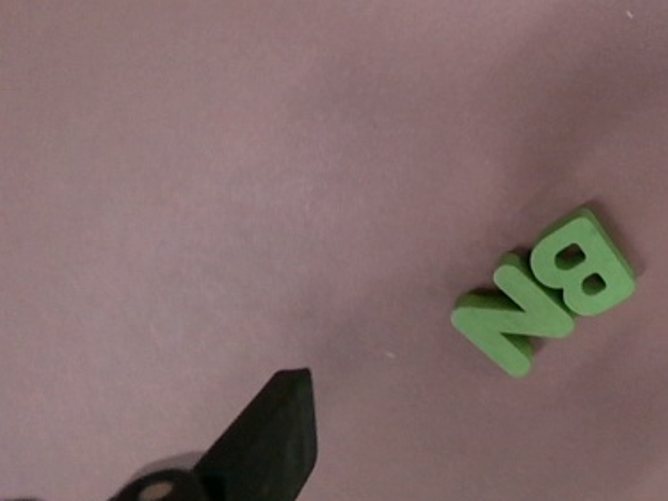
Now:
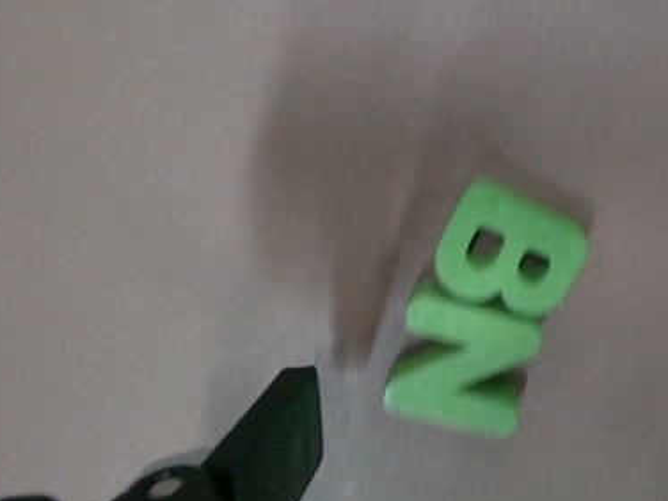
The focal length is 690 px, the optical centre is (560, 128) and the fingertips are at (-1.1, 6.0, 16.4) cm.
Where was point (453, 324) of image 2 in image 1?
[522, 292]
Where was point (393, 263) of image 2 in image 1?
[501, 232]
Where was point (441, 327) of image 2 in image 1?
[513, 291]
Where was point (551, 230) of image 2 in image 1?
[616, 267]
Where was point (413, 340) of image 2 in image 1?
[487, 285]
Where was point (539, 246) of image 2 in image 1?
[603, 274]
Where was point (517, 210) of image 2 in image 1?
[601, 246]
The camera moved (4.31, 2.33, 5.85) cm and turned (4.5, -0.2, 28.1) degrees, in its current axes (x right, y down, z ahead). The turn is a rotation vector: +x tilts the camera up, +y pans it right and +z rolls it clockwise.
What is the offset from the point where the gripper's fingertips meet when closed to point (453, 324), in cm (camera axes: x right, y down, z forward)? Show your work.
In image 1: (522, 292)
Lens distortion: small
Corrected for the turn = (522, 292) rotated by (-4.5, 0.2, -28.1) degrees = (620, 346)
Shift in x = 620 − 453 = 167 px
Pixels from centre = 620 − 560 = 60 px
Depth = (focal length × move right − pixels from centre × move ahead) / shift = (690 × 4.31 − 60 × 5.85) / 167 = (2973.9 − 351) / 167 = 2622.9 / 167 = 15.7 cm
Right of the camera = (x − centre x) × depth / focal length = (453 − 560) × 15.7 / 690 = -2.4 cm
Down from the camera = (y − centre y) × depth / focal length = (324 − 128) × 15.7 / 690 = 4.5 cm
Offset = (right, down, depth) − fingertips = (-2.4, 4.5, 15.7) − (-1.1, 6.0, 16.4) = (-1.3, -1.5, -0.7) cm
Between the fingers? maybe
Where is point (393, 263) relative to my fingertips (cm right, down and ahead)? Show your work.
In image 1: (501, 232)
Lens distortion: small
Corrected for the turn = (501, 232) rotated by (-4.5, 0.2, -28.1) degrees = (572, 301)
Shift in x = 572 − 393 = 179 px
Pixels from centre = 572 − 560 = 12 px
Depth = (focal length × move right − pixels from centre × move ahead) / shift = (690 × 4.31 − 12 × 5.85) / 179 = (2973.9 − 70.2) / 179 = 2903.7 / 179 = 16.2 cm
Right of the camera = (x − centre x) × depth / focal length = (393 − 560) × 16.2 / 690 = -3.9 cm
Down from the camera = (y − centre y) × depth / focal length = (263 − 128) × 16.2 / 690 = 3.2 cm
Offset = (right, down, depth) − fingertips = (-3.9, 3.2, 16.2) − (-1.1, 6.0, 16.4) = (-2.8, -2.8, -0.2) cm
Between the fingers? no
